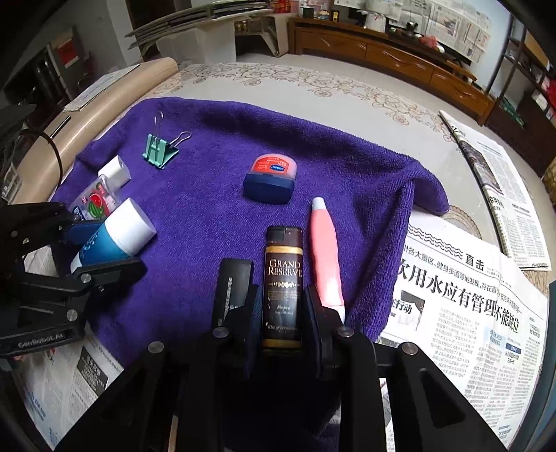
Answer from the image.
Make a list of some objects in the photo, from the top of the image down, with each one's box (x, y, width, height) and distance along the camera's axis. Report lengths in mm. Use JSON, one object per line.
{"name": "purple towel", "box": [55, 97, 394, 268], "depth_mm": 155}
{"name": "green binder clip", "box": [142, 111, 49, 58], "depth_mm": 172}
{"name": "red and blue container", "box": [243, 153, 54, 51], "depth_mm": 140}
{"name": "clear bottle white cap", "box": [98, 155, 33, 36], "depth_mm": 157}
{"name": "pink utility knife", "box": [310, 197, 35, 126], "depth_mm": 127}

